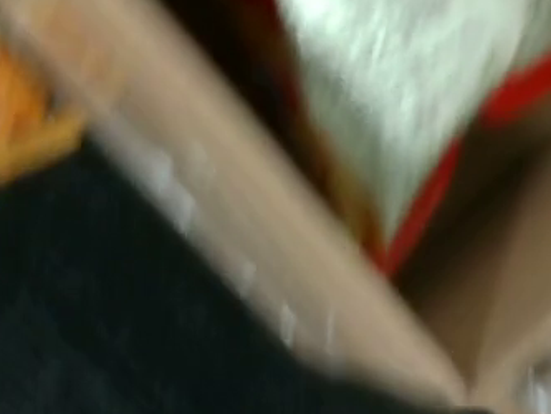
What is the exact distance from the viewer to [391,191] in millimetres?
306

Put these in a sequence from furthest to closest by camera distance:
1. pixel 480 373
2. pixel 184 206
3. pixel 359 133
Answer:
1. pixel 184 206
2. pixel 359 133
3. pixel 480 373

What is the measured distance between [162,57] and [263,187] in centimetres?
3.9

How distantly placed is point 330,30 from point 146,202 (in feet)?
0.39

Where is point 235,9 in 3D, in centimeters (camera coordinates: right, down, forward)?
(-1.3, -6.4, 32.7)

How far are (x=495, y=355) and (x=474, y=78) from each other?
3.89 inches

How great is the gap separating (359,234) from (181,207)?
80mm

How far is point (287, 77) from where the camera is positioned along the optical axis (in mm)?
310

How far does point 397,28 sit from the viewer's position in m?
0.30

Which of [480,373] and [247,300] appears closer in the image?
[480,373]

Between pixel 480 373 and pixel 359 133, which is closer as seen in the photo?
pixel 480 373

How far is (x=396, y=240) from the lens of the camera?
31.4 cm

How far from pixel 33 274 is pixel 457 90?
6.58 inches

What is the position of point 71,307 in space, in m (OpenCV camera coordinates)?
(-0.073, 0.036, 0.374)

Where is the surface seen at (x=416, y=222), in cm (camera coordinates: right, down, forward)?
(4.4, 0.5, 31.5)

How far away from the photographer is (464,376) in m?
0.25

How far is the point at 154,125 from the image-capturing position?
0.29 metres

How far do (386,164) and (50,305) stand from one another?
142 millimetres

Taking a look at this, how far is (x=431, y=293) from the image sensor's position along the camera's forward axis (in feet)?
1.12

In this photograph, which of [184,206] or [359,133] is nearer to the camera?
[359,133]

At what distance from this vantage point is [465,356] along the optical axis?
0.26 metres

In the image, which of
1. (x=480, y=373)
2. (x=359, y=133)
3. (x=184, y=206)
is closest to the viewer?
(x=480, y=373)

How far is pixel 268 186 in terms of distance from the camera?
0.24 metres
